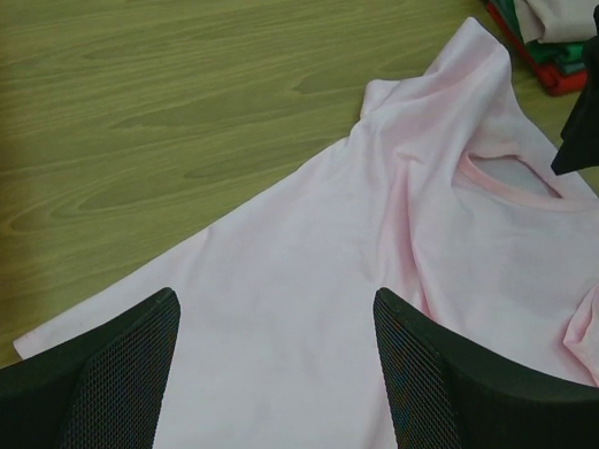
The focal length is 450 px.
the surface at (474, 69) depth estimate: 47.4 cm
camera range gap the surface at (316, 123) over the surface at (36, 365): 38.8 cm
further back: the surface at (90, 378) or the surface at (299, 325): the surface at (299, 325)
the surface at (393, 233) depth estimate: 42.6 cm
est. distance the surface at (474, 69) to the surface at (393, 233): 19.9 cm
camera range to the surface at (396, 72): 52.1 cm
